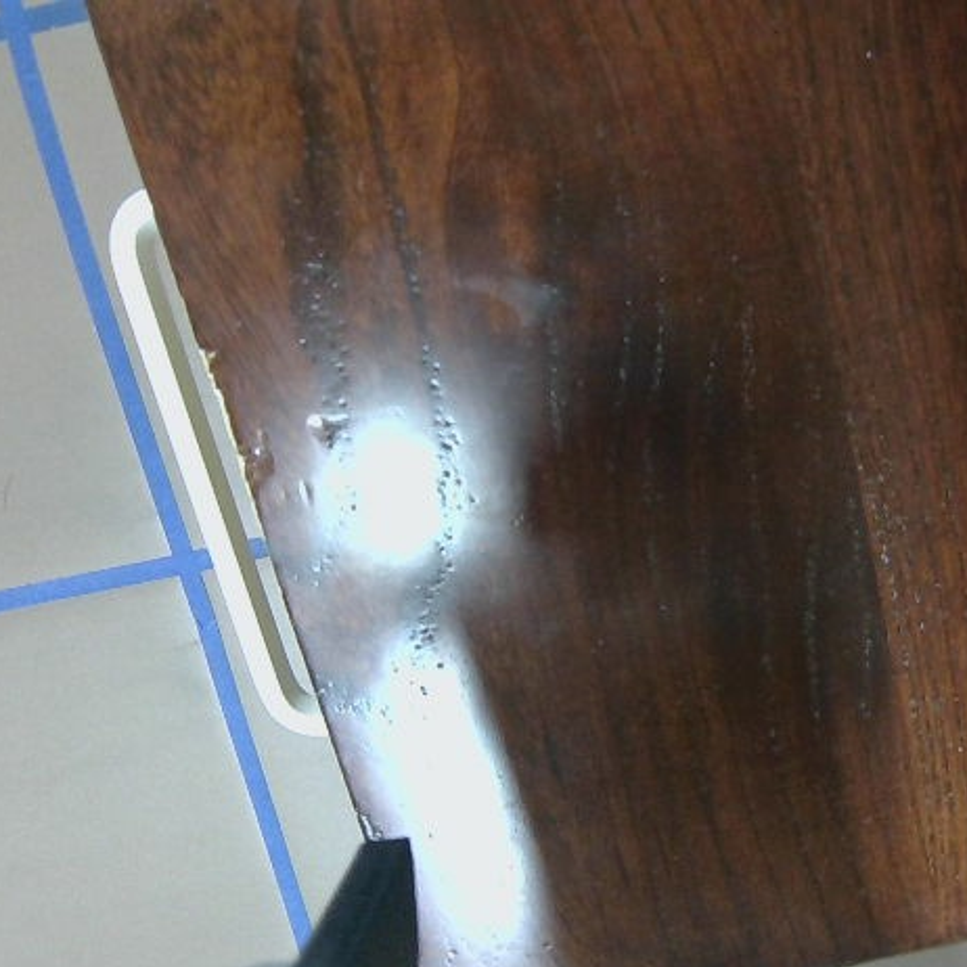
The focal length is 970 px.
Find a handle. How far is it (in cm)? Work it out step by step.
Pixel: (132, 241)
Edges: (120, 208), (297, 732)
Apparent size = √((297 − 120)² + (732 − 208)²) = 553 px
Physical size ≈ 16.1 cm
Distance from the camera = focal length × physical size ÷ apparent size = 970 × 16.1 ÷ 553 = 28.2 cm
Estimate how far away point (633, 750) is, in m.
0.25
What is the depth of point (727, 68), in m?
0.22
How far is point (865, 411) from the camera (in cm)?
23.6
